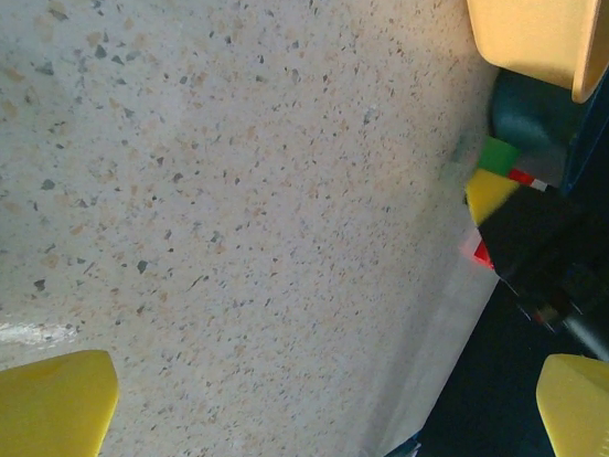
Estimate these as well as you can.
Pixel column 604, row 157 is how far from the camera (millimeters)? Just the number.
748
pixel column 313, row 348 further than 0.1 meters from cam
yes
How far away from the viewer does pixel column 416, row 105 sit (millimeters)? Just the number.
222
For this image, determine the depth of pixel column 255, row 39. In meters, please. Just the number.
0.126
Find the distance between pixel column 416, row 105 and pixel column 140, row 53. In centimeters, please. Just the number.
15.7
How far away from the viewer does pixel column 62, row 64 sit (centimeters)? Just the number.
9.1
